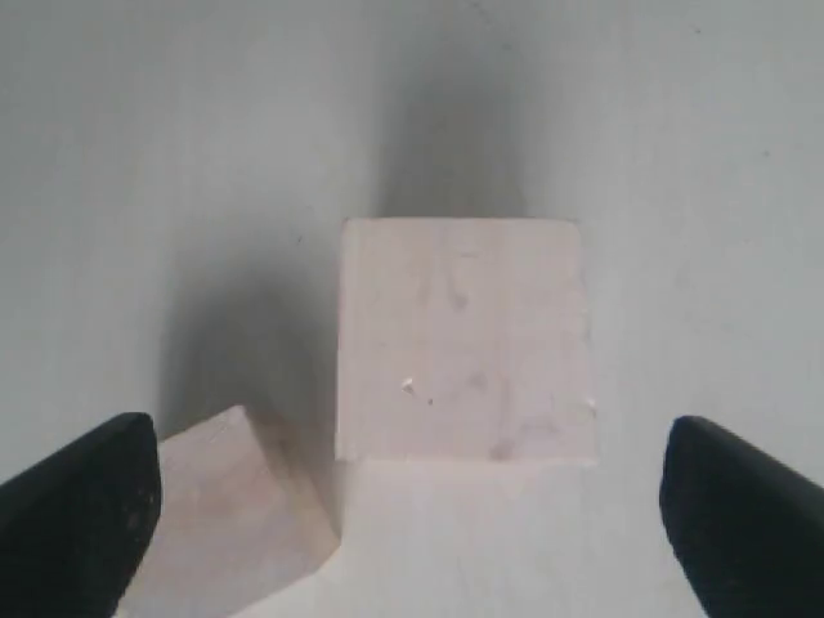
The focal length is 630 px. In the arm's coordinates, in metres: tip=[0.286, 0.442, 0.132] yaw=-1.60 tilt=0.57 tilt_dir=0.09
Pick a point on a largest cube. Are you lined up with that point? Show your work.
Largest cube: pixel (461, 350)
Going straight down, the gripper lands at: (420, 440)
Offset right in the picture ≈ 0.013 m
Offset up in the picture ≈ 0.027 m
Picture right, in the arm's axes = (cos(yaw), sin(yaw)) = (cos(-1.60), sin(-1.60)) = (-0.029, -1.000)
Picture up, in the arm's axes = (-sin(yaw), cos(yaw)) = (1.000, -0.029)
Move = offset right × picture right + offset up × picture up = 0.013 × (-0.029, -1.000) + 0.027 × (1.000, -0.029) = (0.027, -0.014) m
Goal = tip + move = (0.286, 0.442) + (0.027, -0.014) = (0.313, 0.428) m
Distance to move = √(0.027² + (-0.014)²) = 0.030 m
Lined up (within 0.02 m)? 0.030 ≥ 0.02, so no
